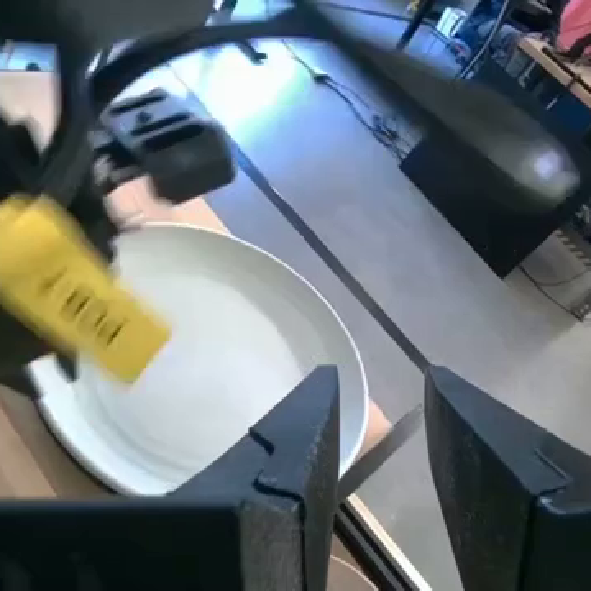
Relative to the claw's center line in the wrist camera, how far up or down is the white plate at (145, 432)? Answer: Down 0.114 m
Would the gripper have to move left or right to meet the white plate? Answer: Left
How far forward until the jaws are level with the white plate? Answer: 0.147 m
